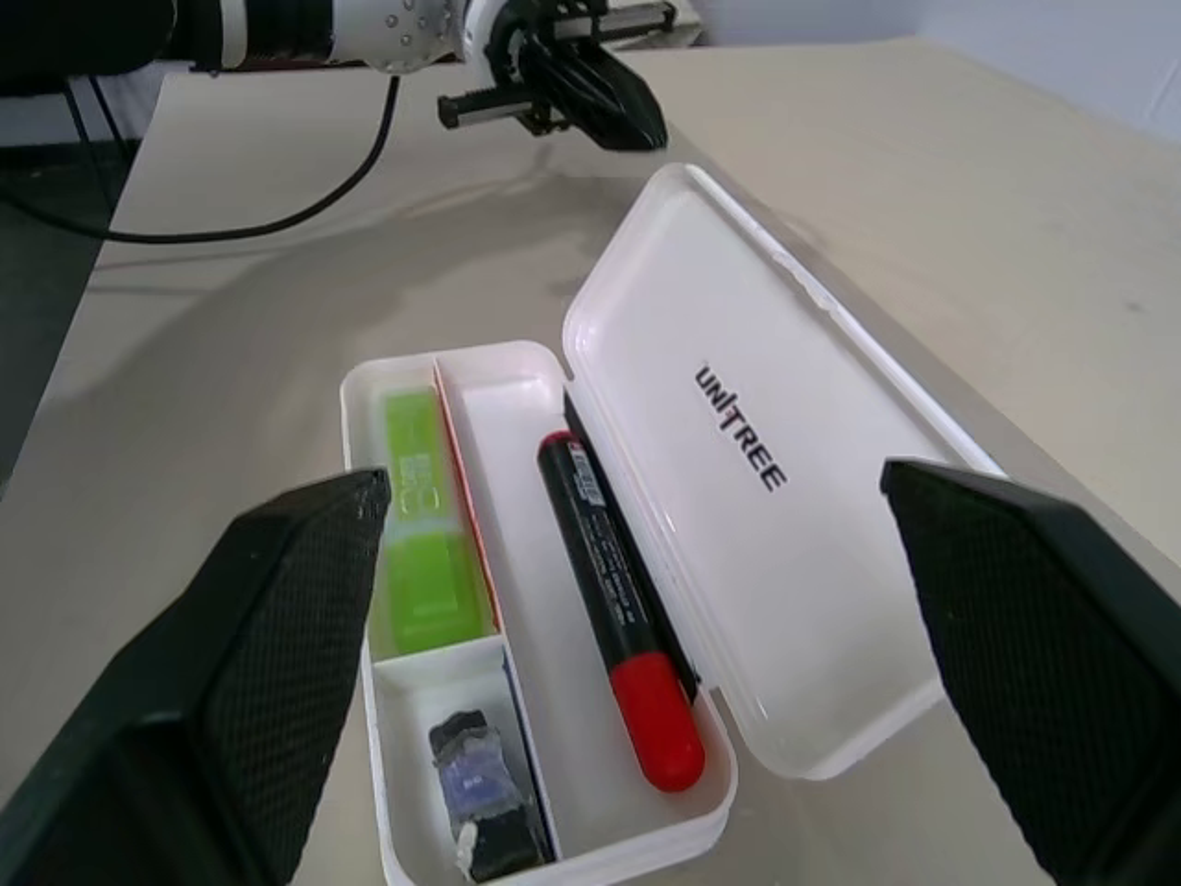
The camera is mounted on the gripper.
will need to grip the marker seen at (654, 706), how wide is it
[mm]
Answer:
Approximately 15 mm.
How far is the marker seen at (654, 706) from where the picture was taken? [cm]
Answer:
Approximately 18.2 cm.
